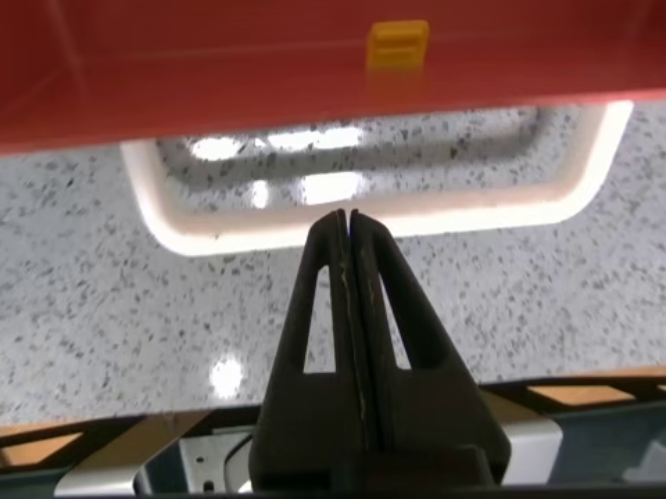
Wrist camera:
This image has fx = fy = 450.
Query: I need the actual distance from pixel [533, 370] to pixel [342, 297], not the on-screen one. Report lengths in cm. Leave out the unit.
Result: 21
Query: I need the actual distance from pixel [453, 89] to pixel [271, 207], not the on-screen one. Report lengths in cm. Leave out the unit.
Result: 9
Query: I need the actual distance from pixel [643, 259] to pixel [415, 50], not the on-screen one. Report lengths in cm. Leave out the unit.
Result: 18
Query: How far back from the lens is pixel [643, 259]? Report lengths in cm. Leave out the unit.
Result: 22
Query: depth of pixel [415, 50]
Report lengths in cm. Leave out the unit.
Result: 11
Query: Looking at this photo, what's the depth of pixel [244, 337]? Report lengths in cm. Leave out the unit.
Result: 21
